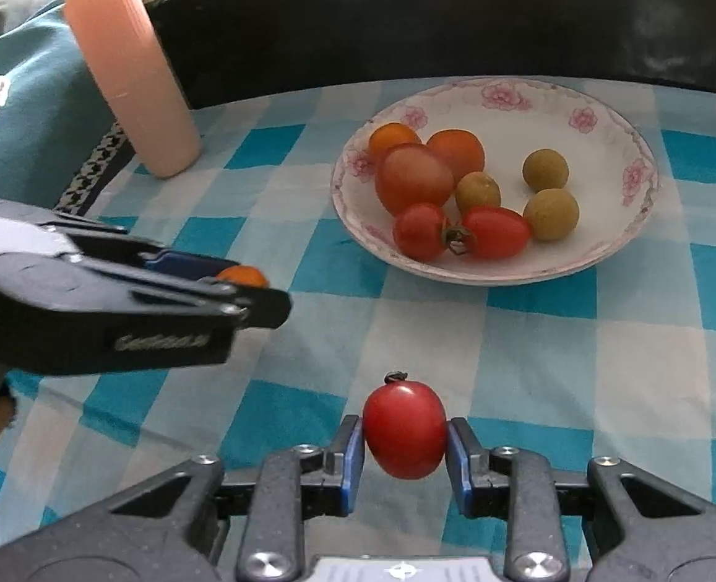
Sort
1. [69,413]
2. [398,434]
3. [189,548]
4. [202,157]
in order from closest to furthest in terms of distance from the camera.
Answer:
[189,548], [398,434], [69,413], [202,157]

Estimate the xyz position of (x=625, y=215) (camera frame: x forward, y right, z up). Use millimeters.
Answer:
(201, 133, 40)

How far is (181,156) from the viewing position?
0.36m

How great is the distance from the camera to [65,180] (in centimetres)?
34.1

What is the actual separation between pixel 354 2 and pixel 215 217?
0.645ft

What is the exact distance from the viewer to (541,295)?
213 mm

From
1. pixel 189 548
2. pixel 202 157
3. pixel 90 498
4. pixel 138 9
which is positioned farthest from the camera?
pixel 202 157

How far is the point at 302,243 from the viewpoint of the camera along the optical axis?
279 mm

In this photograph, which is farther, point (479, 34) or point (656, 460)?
point (479, 34)

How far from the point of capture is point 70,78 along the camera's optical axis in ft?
1.06

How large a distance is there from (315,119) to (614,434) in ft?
1.06

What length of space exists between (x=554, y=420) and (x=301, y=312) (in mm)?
139

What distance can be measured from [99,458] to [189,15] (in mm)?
367

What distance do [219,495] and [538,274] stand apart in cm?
14.9

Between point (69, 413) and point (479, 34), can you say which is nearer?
point (69, 413)

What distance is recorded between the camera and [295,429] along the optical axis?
0.20m

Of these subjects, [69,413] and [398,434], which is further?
[69,413]

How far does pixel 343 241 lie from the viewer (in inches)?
10.67

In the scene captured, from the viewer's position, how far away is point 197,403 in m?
0.23

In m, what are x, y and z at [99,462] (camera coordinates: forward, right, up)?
(0.217, -0.148, -0.093)

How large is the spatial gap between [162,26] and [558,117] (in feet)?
1.20

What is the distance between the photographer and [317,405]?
20.9 centimetres

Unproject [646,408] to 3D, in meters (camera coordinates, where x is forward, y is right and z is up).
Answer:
(0.164, 0.122, -0.049)
